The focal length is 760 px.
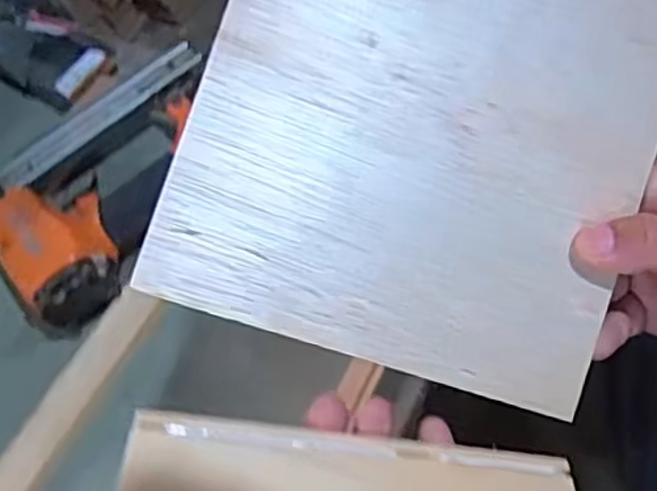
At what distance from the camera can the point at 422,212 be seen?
0.316m

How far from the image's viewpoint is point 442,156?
12.42 inches

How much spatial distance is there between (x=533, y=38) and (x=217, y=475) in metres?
0.216

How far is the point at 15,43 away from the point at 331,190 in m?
0.588

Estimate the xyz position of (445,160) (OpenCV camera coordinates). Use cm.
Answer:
(5.0, -3.6, 31.6)

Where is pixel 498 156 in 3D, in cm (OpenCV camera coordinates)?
(7.3, -3.8, 31.6)

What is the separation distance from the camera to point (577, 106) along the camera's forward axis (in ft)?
1.037

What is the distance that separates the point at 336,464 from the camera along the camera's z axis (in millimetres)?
304

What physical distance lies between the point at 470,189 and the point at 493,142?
0.022m

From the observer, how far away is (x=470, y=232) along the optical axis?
318 mm

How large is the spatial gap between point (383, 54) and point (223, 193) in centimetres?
8.6

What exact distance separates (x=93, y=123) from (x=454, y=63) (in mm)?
424

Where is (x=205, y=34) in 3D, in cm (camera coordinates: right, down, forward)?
(-22.9, -41.0, 153.2)

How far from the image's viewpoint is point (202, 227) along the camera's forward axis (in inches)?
12.23

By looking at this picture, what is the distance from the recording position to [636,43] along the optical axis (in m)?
0.317

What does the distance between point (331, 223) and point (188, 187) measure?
0.186ft

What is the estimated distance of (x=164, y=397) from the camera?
56.8 centimetres

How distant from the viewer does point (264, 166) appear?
12.29 inches
